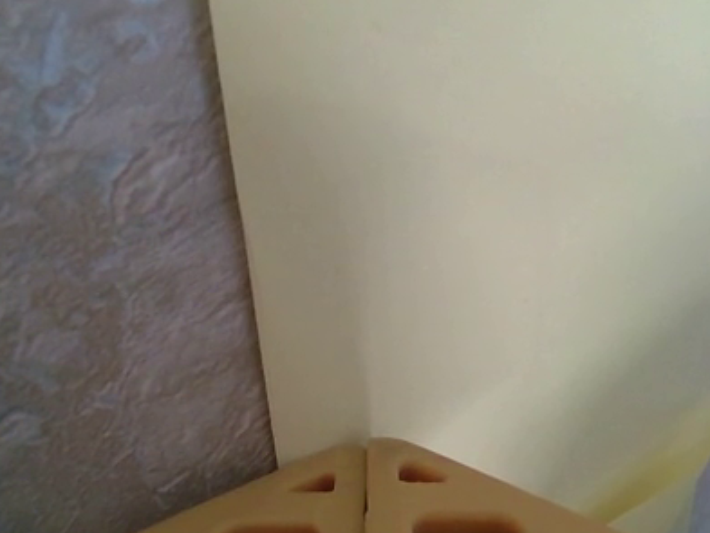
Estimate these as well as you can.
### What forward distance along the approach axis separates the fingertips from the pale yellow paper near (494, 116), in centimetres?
1.5 cm

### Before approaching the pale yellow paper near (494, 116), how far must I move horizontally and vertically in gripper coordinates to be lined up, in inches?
Right 0.6 in, up 1.8 in

